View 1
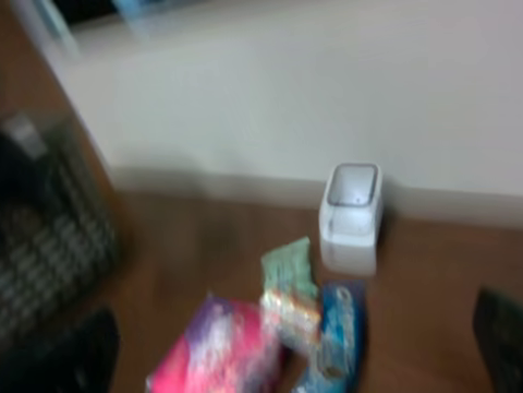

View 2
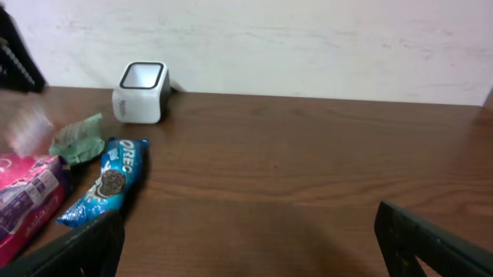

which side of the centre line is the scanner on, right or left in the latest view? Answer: left
